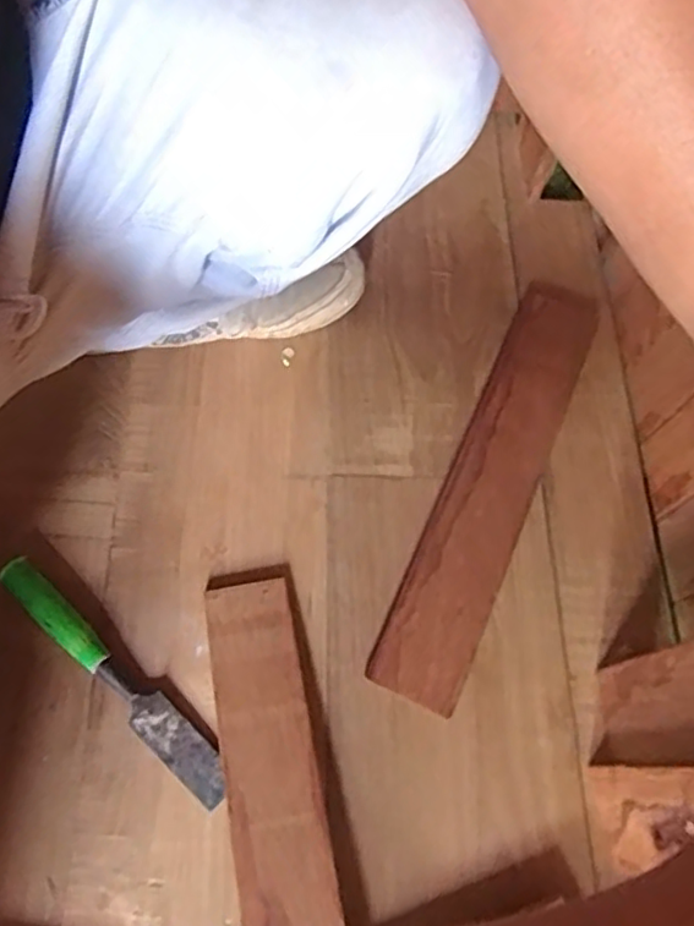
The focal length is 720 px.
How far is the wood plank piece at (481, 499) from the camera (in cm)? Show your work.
Edges: (574, 292), (406, 700)
Actual size ≈ 36.6 cm
Size in the image = √((574 − 406)² + (700 − 292)²) = 441 px
Distance = focal length × actual size ÷ size in the image = 720 × 36.6 ÷ 441 = 59.8 cm
